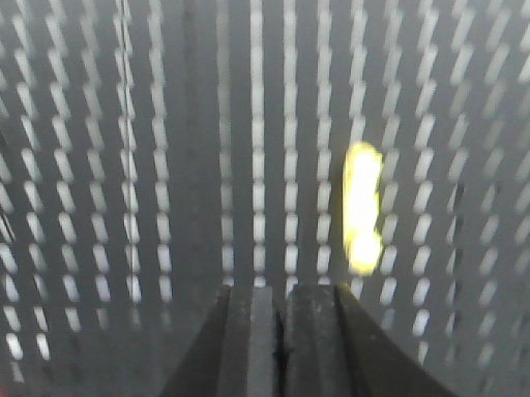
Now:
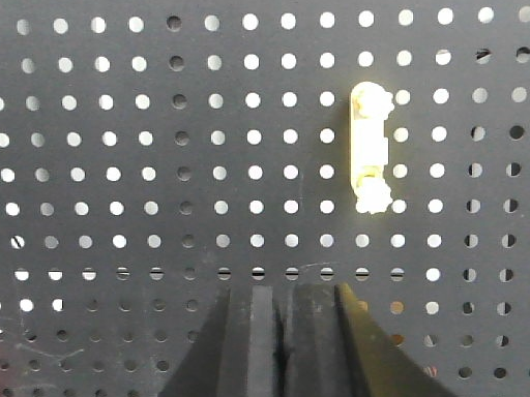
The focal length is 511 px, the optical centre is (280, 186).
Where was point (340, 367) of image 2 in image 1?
on the gripper
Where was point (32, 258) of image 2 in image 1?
[51, 297]
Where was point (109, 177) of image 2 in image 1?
[125, 221]
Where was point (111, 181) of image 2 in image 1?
[127, 225]
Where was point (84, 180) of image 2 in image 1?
[103, 224]
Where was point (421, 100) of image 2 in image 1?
[409, 160]
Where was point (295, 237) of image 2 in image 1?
hidden
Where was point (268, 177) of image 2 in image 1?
[271, 226]
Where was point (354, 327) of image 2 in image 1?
on the gripper
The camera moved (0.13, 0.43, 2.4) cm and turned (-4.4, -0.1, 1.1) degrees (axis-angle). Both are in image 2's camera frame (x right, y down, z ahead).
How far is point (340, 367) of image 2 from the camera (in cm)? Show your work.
Match in image 1: it moves with the camera, so can't triangulate
Estimated depth ≈ 8.6 cm
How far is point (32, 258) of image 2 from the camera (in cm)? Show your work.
Match in image 1: (51, 297)
Lens distortion: small
With the camera's turn undone = (51, 297) rotated by (4.4, 0.1, -1.1) degrees = (57, 261)
Disparity in x = 57 - 32 = 25 px
Pixels from centre = 57 - 280 = -223 px
Depth = (focal length × move right - pixels from centre × move ahead) / disparity = (511 × 0.13 - (-223) × 2.4) / 25 = (66.43 - (-535.2)) / 25 = 601.63 / 25 = 24.1 cm
